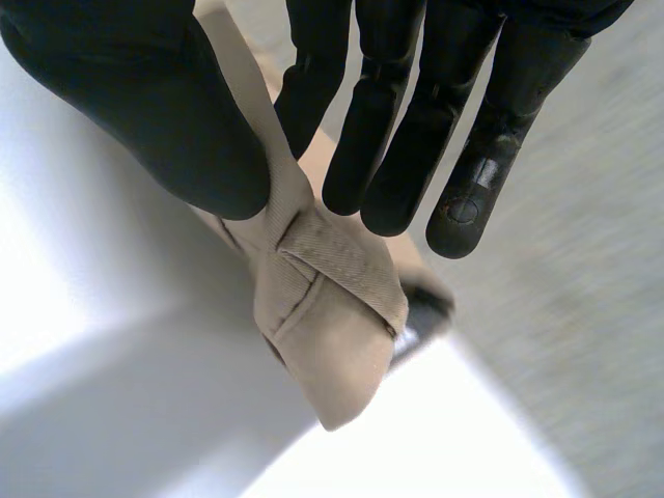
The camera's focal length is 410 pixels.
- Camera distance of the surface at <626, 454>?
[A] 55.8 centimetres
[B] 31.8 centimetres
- A
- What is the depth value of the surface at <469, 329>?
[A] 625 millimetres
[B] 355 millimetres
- A
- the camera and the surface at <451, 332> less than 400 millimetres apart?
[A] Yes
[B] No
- B
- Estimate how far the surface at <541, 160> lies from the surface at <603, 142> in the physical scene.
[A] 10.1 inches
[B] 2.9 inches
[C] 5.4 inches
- B
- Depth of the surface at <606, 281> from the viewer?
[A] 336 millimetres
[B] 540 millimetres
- B
